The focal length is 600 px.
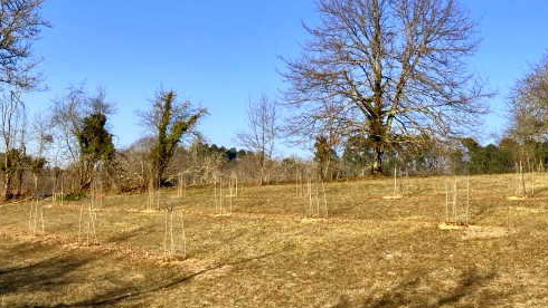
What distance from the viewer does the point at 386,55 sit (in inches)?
993

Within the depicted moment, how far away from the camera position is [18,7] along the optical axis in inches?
1042

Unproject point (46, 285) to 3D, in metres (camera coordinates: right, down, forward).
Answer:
(-3.66, 2.10, 9.76)

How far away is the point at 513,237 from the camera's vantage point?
1064cm

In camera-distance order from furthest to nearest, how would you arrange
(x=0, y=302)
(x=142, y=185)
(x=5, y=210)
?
(x=142, y=185) → (x=5, y=210) → (x=0, y=302)

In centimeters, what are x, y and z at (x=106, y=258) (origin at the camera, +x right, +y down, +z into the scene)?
(-333, 206, 1205)

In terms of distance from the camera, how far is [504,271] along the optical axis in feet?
28.3

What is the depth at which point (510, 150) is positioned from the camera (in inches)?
1448

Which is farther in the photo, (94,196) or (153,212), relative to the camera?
(94,196)

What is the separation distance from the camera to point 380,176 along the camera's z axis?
82.6 ft

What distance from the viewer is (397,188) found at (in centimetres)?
1986

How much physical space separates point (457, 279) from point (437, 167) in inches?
884

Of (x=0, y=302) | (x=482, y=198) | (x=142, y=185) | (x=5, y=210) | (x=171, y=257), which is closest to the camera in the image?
(x=0, y=302)

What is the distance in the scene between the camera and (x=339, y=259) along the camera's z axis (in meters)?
10.3

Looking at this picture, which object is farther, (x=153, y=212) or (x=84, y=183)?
(x=84, y=183)

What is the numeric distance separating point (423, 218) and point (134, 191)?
1800 centimetres

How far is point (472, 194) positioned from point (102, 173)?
65.3 ft

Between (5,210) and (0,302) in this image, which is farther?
(5,210)

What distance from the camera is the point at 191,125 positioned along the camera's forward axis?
3057 centimetres

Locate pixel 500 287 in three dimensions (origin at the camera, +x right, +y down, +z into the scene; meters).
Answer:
(2.85, 1.67, 7.92)

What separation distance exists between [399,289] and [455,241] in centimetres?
288

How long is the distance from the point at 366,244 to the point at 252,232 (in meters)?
2.94

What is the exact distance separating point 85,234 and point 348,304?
8.95 metres
